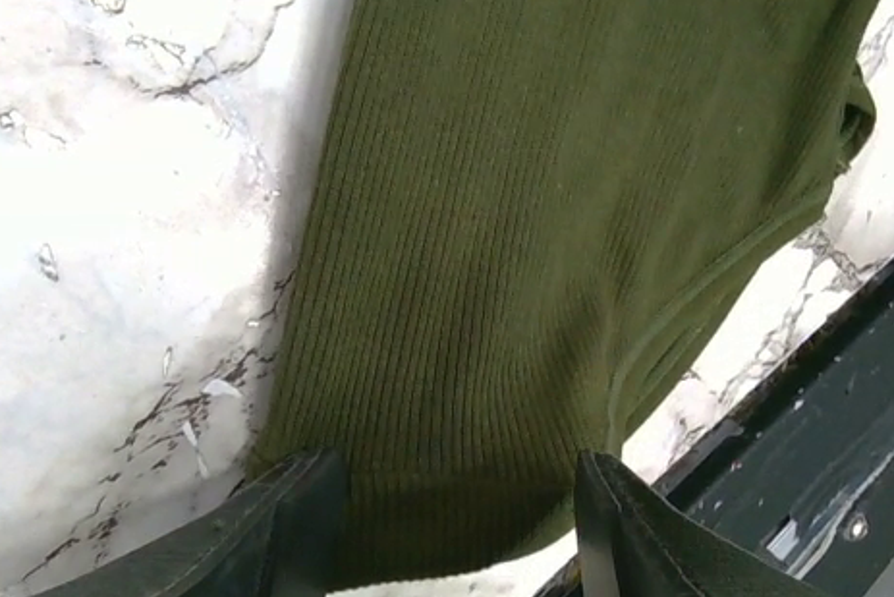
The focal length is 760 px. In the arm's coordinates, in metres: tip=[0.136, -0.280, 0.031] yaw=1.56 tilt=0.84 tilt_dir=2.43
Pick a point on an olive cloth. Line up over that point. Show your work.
Olive cloth: pixel (603, 99)
Going straight down, the gripper lands at: (428, 456)
Error right in the picture ≈ 0.052 m
Error up in the picture ≈ 0.073 m
Picture right, in the arm's axes = (cos(yaw), sin(yaw)) = (cos(1.56), sin(1.56)) = (0.011, 1.000)
Picture up, in the arm's axes = (-sin(yaw), cos(yaw)) = (-1.000, 0.011)
Move = error right × picture right + error up × picture up = 0.052 × (0.011, 1.000) + 0.073 × (-1.000, 0.011) = (-0.072, 0.053) m
Target = tip + move = (0.136, -0.280) + (-0.072, 0.053) = (0.064, -0.227) m
Distance to move = √((-0.072)² + 0.053²) = 0.089 m
Lined up to begin with (within 0.02 m)? 0.089 ≥ 0.02, so no
